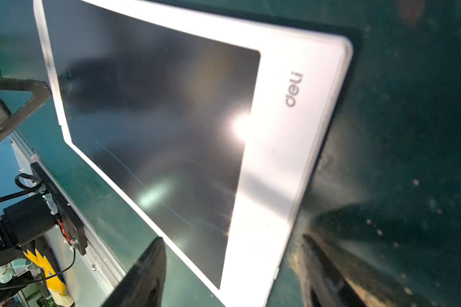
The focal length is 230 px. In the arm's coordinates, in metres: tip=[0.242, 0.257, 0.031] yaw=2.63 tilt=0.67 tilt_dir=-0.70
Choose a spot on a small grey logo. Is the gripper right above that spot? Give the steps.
Small grey logo: at (296, 76)
Going straight down, the gripper lands at: (255, 223)
Gap right in the image ≈ 0.013 m
Gap up in the image ≈ 0.067 m
Image right, in the arm's axes = (cos(yaw), sin(yaw)) = (cos(2.63), sin(2.63)) = (-0.872, 0.490)
Image up, in the arm's axes = (-sin(yaw), cos(yaw)) = (-0.490, -0.872)
Move = gap right × image right + gap up × image up = 0.013 × (-0.872, 0.490) + 0.067 × (-0.490, -0.872) = (-0.044, -0.052) m
Goal = tip + move = (0.242, 0.257) + (-0.044, -0.052) = (0.198, 0.205) m
Length of the move = √((-0.044)² + (-0.052)²) = 0.068 m
Lined up (within 0.02 m)? 0.068 ≥ 0.02, so no
